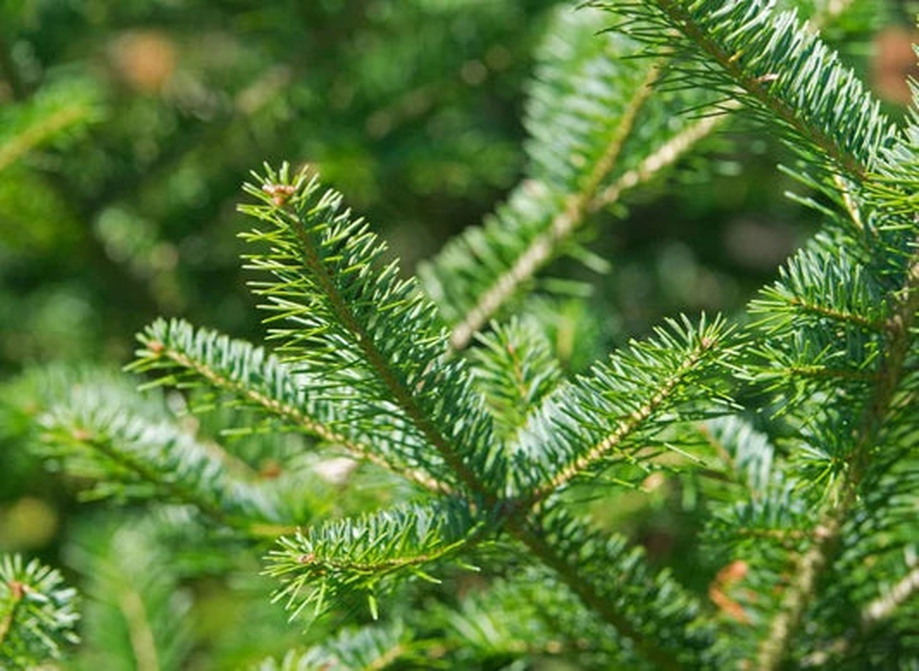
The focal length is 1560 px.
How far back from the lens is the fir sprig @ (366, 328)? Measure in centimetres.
48.5 cm
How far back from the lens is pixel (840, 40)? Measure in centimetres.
67.8 cm
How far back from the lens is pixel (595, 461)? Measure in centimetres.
52.1 cm
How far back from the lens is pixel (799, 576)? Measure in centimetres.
57.9 cm
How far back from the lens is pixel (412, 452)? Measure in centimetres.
54.8 cm
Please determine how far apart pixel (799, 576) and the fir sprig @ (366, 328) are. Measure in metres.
0.203 m
